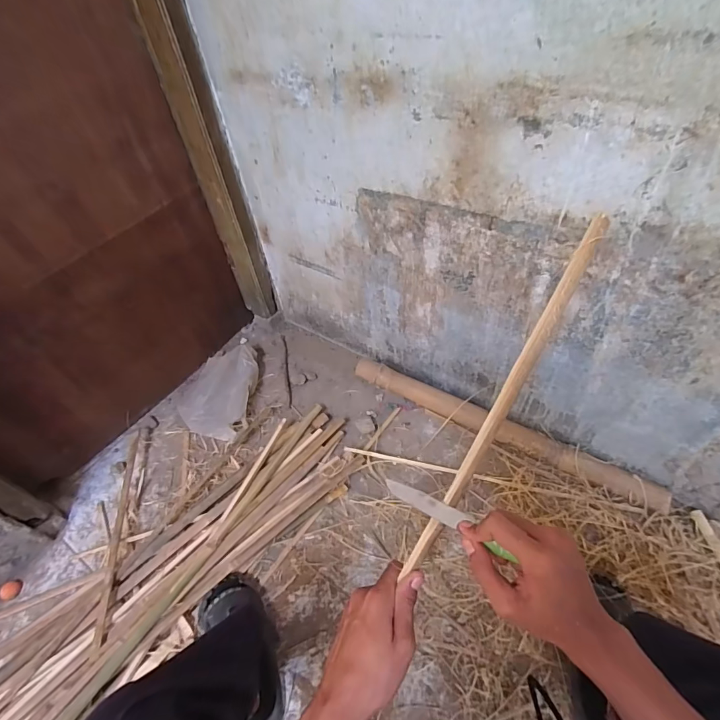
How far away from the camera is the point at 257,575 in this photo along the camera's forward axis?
957mm

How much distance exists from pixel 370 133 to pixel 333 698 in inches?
34.63

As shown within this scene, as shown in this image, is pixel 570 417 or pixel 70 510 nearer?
pixel 570 417

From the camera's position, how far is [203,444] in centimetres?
119.6

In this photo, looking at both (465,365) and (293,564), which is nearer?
(293,564)

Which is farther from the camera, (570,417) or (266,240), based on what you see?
(266,240)

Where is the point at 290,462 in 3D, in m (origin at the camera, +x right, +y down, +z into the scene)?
(-0.187, 0.280, 1.103)

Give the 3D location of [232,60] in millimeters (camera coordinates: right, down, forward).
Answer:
(-277, -647, 909)

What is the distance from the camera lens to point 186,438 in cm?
122.5

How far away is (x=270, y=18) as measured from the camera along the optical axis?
80.3 centimetres

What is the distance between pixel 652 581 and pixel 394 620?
79.1 centimetres

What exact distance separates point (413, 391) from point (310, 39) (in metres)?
0.86

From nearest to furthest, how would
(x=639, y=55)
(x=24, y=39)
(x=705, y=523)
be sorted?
(x=639, y=55)
(x=24, y=39)
(x=705, y=523)

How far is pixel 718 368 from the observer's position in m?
0.72

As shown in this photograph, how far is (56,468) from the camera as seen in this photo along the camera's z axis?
114.1cm

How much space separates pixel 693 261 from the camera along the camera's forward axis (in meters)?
0.63

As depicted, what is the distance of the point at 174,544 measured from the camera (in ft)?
3.32

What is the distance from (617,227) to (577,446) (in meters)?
0.58

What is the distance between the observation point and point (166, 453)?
1228 millimetres

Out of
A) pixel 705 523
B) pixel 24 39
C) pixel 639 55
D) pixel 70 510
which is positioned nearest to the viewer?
pixel 639 55

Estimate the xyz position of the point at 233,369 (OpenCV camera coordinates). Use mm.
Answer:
(-408, 33, 1324)

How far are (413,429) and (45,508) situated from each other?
3.332 ft

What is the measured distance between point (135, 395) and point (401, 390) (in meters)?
0.81
